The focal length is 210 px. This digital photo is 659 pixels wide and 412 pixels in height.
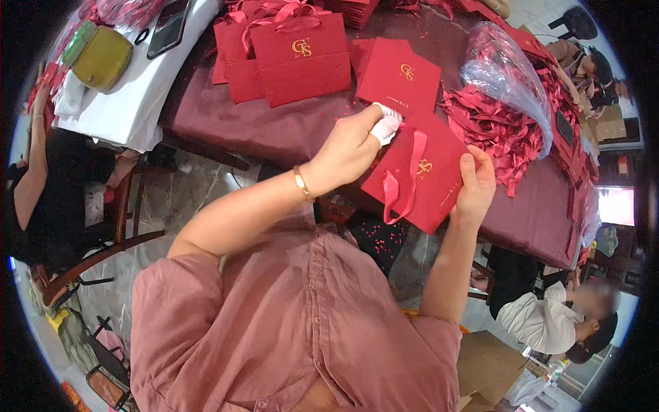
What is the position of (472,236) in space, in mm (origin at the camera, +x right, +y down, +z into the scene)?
(209, 46, 255)

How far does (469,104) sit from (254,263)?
50.8 centimetres

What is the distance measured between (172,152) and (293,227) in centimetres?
100.9

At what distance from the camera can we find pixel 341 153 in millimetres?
223

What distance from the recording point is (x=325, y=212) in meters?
0.612

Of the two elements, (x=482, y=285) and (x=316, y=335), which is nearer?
(x=316, y=335)

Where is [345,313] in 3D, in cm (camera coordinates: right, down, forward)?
(2.4, 15.8, 27.8)

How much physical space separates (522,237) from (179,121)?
2.679 feet

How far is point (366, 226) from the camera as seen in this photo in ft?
1.798

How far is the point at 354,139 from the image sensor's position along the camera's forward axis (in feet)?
0.722

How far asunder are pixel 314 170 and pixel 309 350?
0.206 m

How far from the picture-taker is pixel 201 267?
0.209 metres

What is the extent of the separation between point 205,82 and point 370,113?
0.954ft

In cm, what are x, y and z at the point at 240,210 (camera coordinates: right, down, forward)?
(-10.6, 0.7, 23.6)

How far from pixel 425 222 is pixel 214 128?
356mm

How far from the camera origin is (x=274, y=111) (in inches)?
11.61

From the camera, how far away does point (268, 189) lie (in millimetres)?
241

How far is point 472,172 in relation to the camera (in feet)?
0.786

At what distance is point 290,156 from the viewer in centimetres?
31.1
